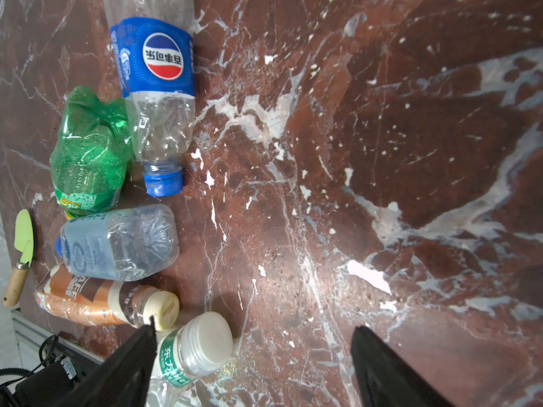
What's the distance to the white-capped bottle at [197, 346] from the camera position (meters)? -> 0.168 meters.
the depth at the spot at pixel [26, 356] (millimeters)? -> 483 millimeters.
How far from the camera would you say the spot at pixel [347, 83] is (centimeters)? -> 13.8 centimeters.
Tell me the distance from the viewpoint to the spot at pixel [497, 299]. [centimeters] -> 12.3 centimeters.
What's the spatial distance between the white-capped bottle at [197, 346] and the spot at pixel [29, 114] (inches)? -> 16.7 inches.
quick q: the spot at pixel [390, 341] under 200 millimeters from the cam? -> Yes.
